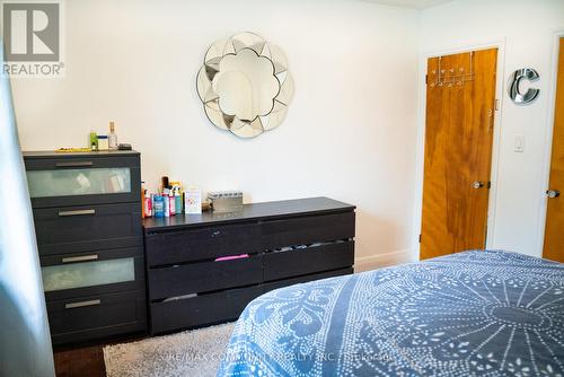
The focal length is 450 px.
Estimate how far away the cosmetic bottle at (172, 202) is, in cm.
313.9
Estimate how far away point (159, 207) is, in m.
3.07
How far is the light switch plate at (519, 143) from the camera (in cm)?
333.4
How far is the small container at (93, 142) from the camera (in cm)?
294.5
